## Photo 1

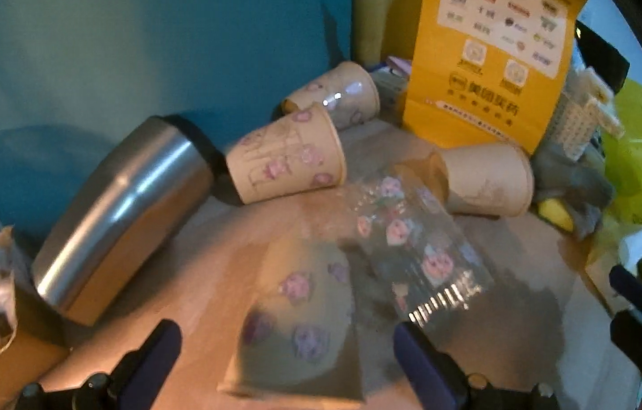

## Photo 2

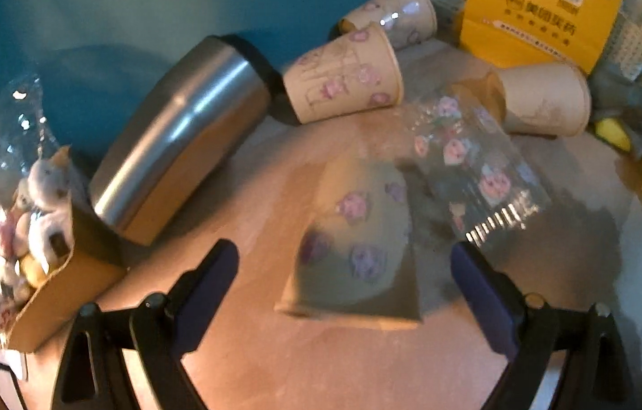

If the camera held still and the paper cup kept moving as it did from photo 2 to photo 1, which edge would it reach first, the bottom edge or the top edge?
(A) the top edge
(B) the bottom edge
B
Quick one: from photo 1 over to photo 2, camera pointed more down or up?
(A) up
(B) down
B
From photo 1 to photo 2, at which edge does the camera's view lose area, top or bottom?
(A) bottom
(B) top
B
